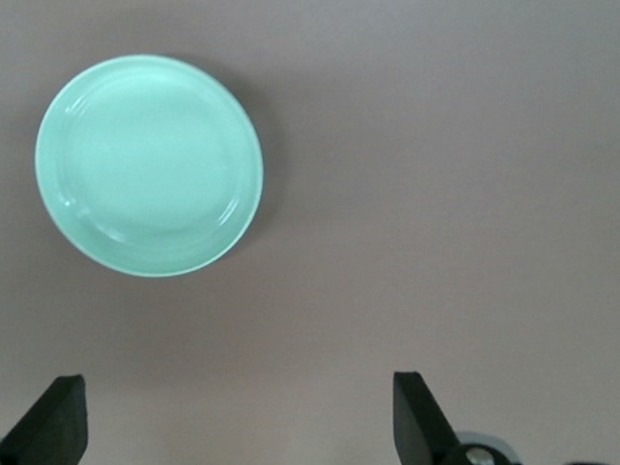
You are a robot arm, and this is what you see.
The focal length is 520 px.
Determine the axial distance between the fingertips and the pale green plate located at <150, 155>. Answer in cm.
31.8 centimeters.

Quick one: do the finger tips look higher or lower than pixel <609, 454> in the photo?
Higher.

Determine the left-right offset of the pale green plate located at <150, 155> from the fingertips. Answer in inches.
3.9 inches to the left.

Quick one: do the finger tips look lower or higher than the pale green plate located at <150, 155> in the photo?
Lower.

